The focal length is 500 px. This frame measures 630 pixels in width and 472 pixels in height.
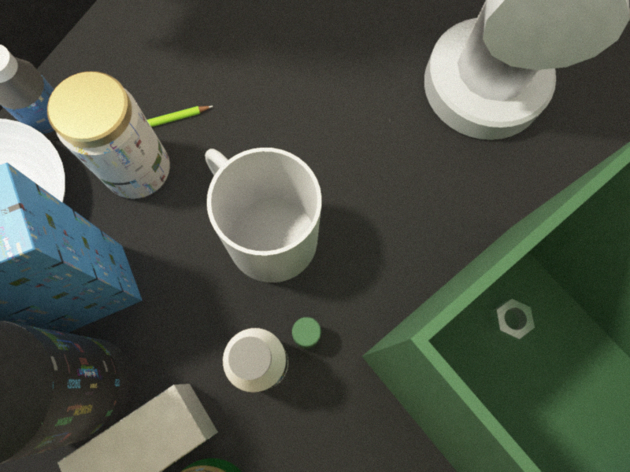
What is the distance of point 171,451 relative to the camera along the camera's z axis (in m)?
0.39

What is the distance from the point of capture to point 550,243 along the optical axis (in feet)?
1.49

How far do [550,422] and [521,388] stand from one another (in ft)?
0.12

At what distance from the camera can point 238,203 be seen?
0.47 meters

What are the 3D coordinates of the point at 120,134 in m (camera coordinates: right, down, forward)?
(-0.155, -0.081, 0.398)

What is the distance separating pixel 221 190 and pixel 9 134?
0.816 ft

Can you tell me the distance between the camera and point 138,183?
47.0 cm

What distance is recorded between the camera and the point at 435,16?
22.60 inches

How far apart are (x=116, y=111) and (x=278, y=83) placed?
20.5cm

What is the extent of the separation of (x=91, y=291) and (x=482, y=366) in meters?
0.35

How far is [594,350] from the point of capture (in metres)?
0.47

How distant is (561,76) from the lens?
1.824 ft

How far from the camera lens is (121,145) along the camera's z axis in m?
0.41

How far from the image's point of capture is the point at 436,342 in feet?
1.54

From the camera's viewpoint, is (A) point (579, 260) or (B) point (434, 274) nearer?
(A) point (579, 260)

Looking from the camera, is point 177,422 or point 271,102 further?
point 271,102

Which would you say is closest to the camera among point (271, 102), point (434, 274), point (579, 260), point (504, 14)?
point (504, 14)

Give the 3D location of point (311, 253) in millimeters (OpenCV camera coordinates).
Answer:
(-3, 16, 463)

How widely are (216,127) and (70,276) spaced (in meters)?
0.24

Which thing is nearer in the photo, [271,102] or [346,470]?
[346,470]

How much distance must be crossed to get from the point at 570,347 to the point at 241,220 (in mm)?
337

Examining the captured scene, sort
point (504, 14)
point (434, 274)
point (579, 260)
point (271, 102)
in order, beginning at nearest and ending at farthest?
point (504, 14) → point (579, 260) → point (434, 274) → point (271, 102)

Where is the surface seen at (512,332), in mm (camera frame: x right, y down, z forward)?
(180, 88, 458)
